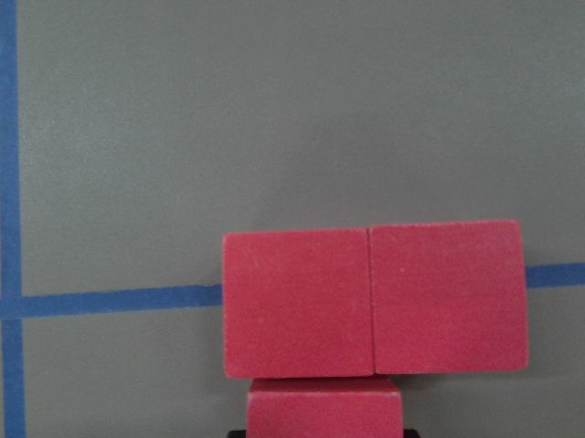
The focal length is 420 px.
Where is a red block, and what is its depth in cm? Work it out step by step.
Position in the image: (358, 406)
Edges: (248, 406), (400, 406)
Apparent size = 400 − 248 = 152 px
True size ≈ 5.0 cm
Distance = focal length × true size / apparent size = 420 × 5.0 / 152 = 13.8 cm
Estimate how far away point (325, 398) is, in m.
0.140
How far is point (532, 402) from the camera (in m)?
0.185
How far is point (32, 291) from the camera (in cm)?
19.6
